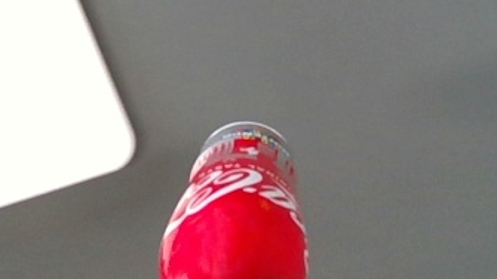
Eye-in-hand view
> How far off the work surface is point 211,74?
0.0 centimeters.
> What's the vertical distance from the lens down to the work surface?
54.0 centimeters.
